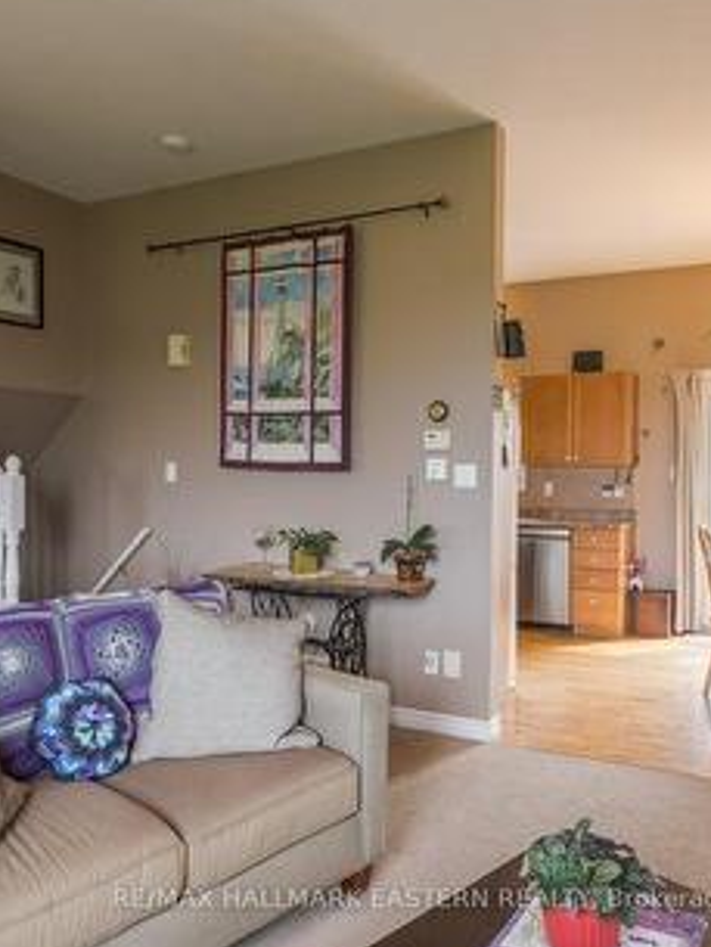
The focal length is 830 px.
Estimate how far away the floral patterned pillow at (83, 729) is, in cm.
219.1
